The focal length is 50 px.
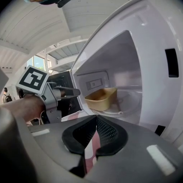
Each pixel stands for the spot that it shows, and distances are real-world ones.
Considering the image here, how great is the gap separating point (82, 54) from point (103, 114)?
19.9 centimetres

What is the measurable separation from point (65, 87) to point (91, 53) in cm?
12.0

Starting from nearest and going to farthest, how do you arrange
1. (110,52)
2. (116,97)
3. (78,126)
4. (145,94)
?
(145,94)
(78,126)
(110,52)
(116,97)

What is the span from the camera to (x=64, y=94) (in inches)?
6.12

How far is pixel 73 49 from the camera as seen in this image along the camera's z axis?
4.020 ft

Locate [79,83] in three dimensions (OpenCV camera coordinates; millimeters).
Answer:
(-67, -43, 289)

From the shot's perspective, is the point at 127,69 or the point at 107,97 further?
the point at 127,69

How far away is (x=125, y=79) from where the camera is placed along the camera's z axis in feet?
1.007

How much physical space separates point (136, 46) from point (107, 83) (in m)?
0.377

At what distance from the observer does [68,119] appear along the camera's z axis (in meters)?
0.278

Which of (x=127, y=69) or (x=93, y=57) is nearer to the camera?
(x=93, y=57)

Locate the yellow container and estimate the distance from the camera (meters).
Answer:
(100, 98), 0.299 meters

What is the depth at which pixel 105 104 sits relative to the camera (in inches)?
7.08

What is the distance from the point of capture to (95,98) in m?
0.284

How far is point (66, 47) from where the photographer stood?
102.9cm

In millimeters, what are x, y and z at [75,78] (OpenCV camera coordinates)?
(-82, -70, 276)

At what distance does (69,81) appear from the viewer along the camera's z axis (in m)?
0.276

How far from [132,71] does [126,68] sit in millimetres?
40
